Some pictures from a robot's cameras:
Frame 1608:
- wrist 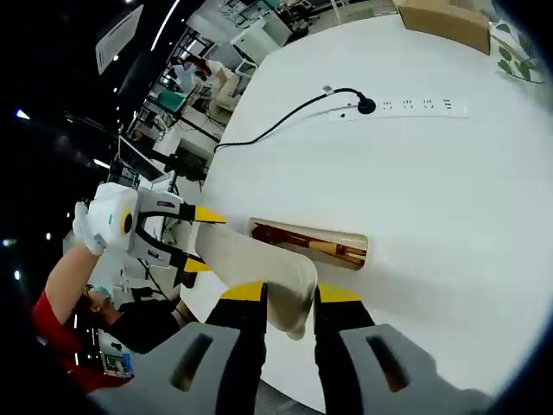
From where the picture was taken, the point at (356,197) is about 27.2 centimetres away.
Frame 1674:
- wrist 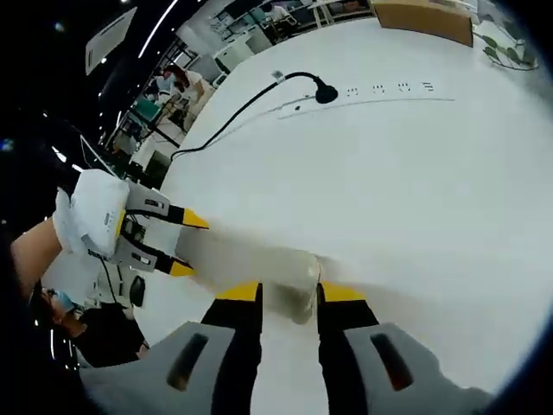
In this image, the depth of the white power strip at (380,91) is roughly 21.4 centimetres.
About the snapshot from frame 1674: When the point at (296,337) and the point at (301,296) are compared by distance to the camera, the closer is the point at (301,296).
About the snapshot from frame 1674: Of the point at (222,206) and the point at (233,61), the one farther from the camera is the point at (233,61).
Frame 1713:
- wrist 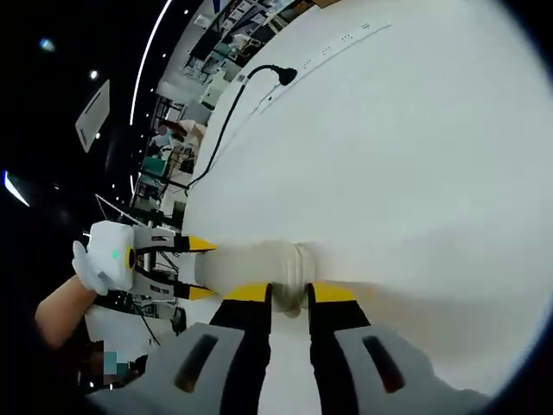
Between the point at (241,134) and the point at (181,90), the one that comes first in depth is the point at (241,134).
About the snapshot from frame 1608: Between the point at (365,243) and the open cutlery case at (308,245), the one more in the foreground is the point at (365,243).
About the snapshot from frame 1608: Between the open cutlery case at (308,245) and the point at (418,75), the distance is 42.0 centimetres.
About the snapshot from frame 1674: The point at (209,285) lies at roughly 20.1 centimetres from the camera.
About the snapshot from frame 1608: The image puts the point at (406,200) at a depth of 22.0 centimetres.
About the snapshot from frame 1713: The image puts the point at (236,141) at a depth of 37.5 centimetres.
